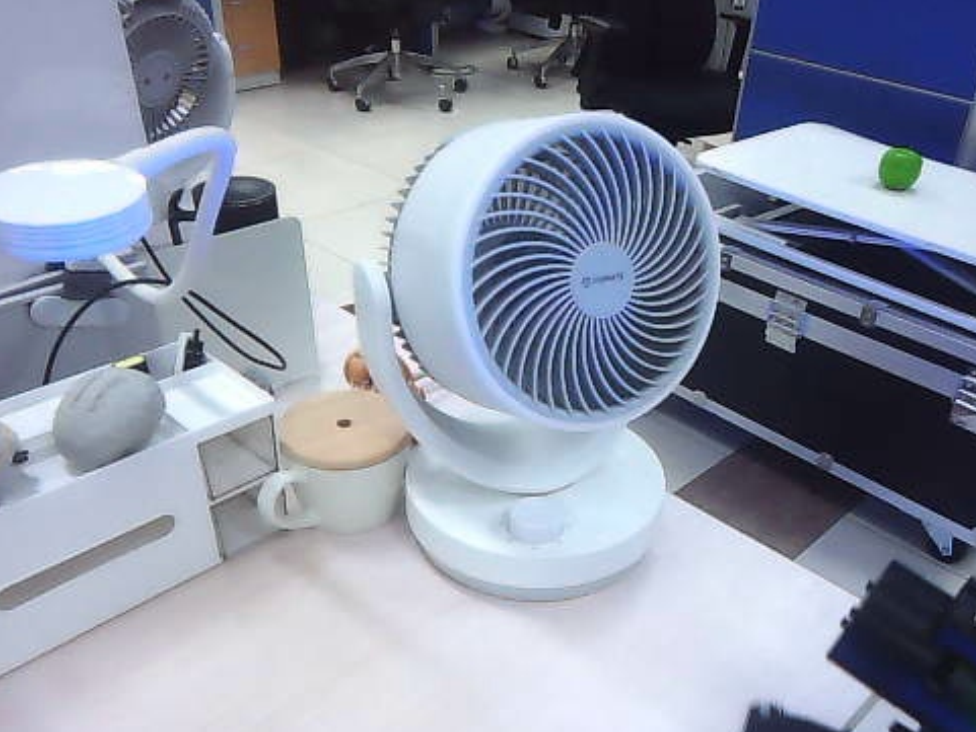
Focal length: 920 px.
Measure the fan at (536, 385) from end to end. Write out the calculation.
Real size ≈ 32.4 cm
Edges: (536, 120), (536, 597)
Apparent size = 597 - 120 = 477 px
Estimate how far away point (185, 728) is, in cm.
57.7
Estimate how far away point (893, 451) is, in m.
1.81
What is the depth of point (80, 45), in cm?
81.7
